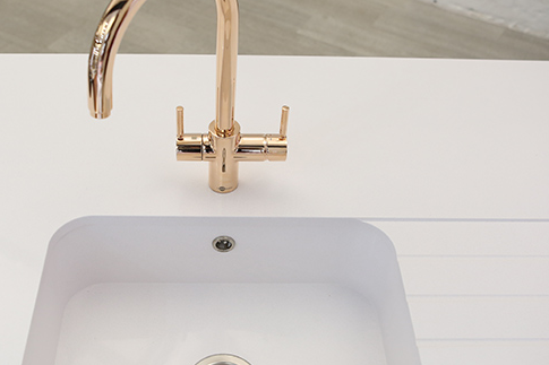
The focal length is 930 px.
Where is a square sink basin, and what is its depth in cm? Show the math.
Location: (221, 339)
Edges: (31, 336), (414, 342)
Size in the image = sqrt((414 - 31)**2 + (342 - 336)**2) = 383 px
Real size ~ 55.4 cm
Depth = focal length * real size / size in the image = 930 * 55.4 / 383 = 134.5 cm
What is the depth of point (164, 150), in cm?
140.4
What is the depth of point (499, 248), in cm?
129.0
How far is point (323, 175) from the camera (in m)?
1.37
